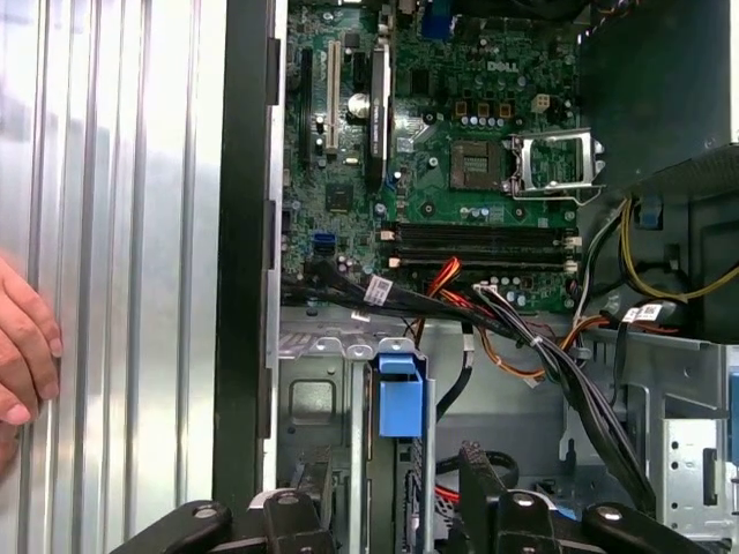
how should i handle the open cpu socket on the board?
keep the gripper off the contacts inside it, since they're delicate and easily damaged.
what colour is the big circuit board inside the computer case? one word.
green
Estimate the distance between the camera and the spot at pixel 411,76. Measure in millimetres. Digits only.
368
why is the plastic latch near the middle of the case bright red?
it's not red, the plastic latch there is blue.
